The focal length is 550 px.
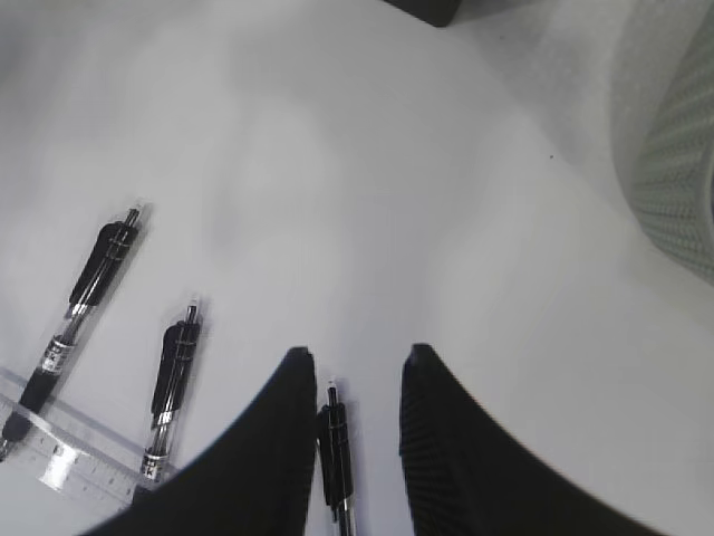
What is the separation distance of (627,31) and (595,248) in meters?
0.097

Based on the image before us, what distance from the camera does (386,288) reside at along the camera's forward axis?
0.861 ft

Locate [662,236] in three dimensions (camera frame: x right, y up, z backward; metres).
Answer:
(0.118, 0.004, -0.214)

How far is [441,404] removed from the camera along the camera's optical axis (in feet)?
0.296

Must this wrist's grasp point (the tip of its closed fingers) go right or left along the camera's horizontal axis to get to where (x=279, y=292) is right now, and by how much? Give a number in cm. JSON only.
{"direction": "left", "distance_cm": 3.8}

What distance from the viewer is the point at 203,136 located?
0.266 m

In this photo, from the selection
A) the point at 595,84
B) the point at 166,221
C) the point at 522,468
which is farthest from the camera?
the point at 166,221

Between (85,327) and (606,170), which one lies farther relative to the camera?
(85,327)

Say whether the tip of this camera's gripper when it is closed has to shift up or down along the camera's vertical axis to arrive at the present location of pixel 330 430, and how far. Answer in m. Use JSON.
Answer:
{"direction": "down", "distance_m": 0.062}

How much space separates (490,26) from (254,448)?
22.8 centimetres

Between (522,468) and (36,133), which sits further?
(36,133)

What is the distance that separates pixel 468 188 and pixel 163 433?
190 mm

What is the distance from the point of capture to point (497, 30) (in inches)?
9.86

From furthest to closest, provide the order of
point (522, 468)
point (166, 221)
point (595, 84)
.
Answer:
point (166, 221) > point (595, 84) > point (522, 468)

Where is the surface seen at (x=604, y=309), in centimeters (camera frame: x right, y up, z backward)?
(11.2, -2.9, -25.3)

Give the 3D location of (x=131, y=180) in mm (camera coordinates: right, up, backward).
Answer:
(-112, 33, -271)

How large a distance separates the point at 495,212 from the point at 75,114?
0.210 metres

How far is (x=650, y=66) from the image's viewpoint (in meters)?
0.245

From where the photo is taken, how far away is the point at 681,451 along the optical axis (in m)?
0.254

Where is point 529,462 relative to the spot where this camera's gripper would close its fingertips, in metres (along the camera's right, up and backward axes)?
(0.024, -0.004, 0.046)

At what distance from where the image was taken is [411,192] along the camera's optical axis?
0.259m

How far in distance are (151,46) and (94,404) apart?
7.11 inches

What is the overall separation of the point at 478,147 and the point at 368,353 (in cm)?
11.0

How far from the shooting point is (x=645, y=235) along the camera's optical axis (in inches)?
9.84

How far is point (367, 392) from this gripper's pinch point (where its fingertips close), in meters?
0.152

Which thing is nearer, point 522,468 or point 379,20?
point 522,468

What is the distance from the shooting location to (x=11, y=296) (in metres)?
0.281
